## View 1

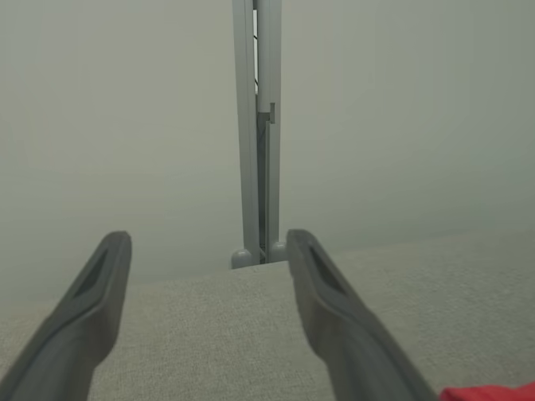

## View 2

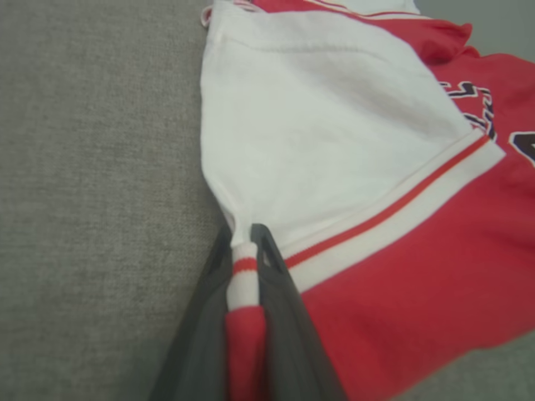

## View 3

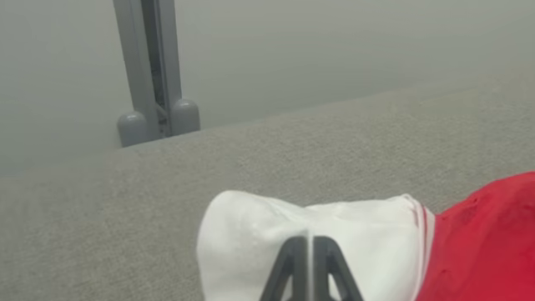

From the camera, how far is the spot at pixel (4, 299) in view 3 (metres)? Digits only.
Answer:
0.206
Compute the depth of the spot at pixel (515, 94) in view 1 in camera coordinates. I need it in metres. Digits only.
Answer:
0.764
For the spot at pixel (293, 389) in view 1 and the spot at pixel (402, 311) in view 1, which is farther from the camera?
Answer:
spot at pixel (402, 311) in view 1
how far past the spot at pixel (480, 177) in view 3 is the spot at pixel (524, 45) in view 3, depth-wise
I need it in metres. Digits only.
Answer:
0.596
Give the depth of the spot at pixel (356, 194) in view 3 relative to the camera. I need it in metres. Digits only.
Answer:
0.270
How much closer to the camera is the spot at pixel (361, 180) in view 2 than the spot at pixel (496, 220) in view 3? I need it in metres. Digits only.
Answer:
0.104
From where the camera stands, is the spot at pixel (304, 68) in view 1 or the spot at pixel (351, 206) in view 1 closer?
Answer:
spot at pixel (304, 68) in view 1
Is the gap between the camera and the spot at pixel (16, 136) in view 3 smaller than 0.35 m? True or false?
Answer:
False
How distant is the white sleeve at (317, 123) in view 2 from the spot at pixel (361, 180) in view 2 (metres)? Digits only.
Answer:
0.032
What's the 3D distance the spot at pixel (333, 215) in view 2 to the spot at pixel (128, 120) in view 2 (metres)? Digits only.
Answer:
0.088
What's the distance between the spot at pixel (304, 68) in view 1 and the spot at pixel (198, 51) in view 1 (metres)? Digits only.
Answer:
0.179
